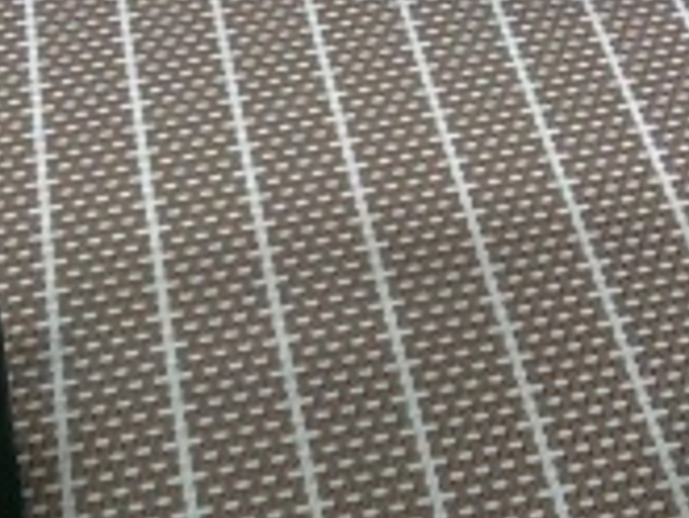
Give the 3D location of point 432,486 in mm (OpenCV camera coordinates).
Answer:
(9, 24, 96)

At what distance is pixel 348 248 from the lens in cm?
11.0

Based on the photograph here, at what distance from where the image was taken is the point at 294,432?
0.099m

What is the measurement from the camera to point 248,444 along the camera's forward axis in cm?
9.8

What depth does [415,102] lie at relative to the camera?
0.398 feet

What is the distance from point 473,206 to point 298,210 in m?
0.022

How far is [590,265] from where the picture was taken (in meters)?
0.109

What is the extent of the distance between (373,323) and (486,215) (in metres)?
0.020

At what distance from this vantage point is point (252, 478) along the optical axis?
0.316 feet

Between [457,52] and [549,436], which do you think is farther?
[457,52]

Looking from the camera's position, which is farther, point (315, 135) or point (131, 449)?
point (315, 135)

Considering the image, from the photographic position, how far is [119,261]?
109 mm

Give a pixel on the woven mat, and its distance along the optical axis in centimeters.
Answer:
[411, 240], 11.1 centimeters

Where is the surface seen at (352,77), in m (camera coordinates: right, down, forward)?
(0.001, -0.024, 0.123)

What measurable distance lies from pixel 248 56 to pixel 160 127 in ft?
0.053

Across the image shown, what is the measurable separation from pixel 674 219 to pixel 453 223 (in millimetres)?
28

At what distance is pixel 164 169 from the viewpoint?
116 millimetres
